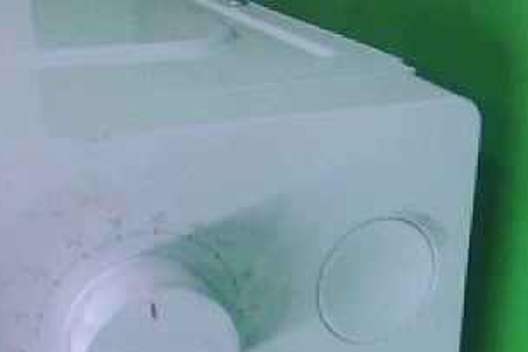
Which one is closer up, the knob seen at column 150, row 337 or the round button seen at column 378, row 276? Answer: knob
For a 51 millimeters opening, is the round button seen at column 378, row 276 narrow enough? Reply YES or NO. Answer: YES
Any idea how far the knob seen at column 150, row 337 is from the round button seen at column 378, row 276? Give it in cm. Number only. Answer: 6.6
